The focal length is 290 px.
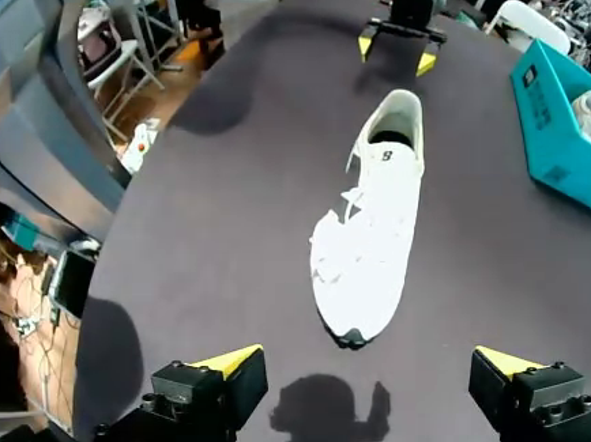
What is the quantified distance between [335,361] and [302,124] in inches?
13.33

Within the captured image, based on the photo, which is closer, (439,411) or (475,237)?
(439,411)

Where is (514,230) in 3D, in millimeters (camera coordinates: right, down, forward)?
(328, 8, 344)

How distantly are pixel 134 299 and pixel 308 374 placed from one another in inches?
9.71

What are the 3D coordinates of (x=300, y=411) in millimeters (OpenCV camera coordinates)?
(-7, 211, 272)

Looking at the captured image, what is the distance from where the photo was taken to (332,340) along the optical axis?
11.93 inches

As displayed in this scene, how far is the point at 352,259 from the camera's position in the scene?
0.853 feet

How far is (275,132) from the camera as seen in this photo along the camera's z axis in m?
0.426

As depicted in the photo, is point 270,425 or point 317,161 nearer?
point 270,425

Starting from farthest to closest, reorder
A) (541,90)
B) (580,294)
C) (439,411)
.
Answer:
(541,90) → (580,294) → (439,411)

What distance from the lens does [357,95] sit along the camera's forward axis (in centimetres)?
45.8

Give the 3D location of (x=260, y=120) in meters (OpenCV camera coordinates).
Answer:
(-0.061, -0.159, 0.439)

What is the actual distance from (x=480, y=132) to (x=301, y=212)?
0.357m

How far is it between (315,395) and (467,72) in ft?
2.254

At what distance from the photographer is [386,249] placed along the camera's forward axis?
0.259 m

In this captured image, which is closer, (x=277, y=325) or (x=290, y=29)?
(x=277, y=325)

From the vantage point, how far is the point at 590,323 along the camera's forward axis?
0.264 metres

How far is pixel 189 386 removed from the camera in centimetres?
6.8

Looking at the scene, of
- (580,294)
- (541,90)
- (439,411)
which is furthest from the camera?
(541,90)

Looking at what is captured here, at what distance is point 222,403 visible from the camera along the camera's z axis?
7.7 centimetres

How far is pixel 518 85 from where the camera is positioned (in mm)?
466

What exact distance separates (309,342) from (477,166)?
1.219 feet

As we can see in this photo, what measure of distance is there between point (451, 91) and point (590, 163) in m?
0.304
